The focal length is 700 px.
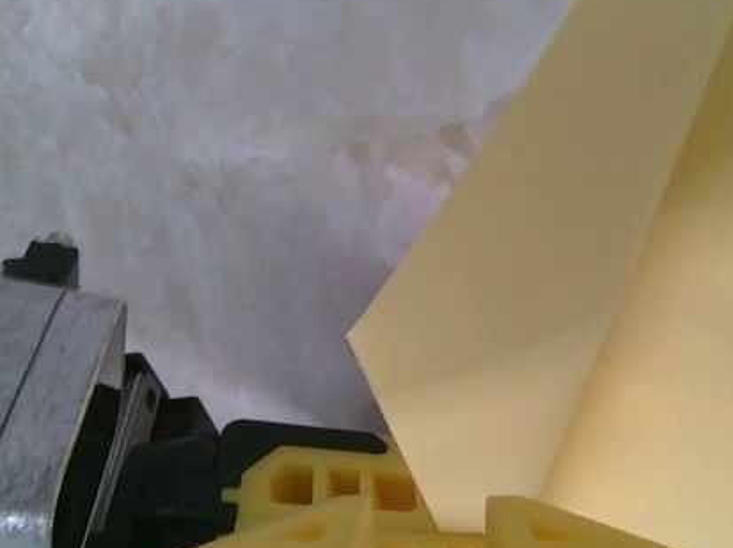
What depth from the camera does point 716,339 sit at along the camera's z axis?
13.7 cm

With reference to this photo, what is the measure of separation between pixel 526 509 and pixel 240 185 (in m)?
0.188

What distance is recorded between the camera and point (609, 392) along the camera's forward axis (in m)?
0.157

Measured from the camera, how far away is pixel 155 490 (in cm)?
15.2

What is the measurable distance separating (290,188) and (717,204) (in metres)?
0.136

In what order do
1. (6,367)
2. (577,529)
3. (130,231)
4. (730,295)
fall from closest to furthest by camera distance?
(577,529), (6,367), (730,295), (130,231)

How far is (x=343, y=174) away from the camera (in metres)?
0.210

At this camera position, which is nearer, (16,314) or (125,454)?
(16,314)

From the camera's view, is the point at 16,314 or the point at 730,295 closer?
the point at 16,314

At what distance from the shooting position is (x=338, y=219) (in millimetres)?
216

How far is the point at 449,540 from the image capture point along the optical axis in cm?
15.2

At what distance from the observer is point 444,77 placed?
0.579 feet

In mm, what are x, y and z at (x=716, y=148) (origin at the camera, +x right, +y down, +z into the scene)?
(69, -25, 131)

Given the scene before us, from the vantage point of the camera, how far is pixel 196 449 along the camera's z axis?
15.8 centimetres

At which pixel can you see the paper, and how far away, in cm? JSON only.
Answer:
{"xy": [710, 275], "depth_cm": 13.6}

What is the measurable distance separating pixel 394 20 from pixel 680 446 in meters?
0.127

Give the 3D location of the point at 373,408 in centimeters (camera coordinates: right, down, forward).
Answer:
(0.3, 4.2, 21.8)

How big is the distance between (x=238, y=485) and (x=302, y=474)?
14 millimetres
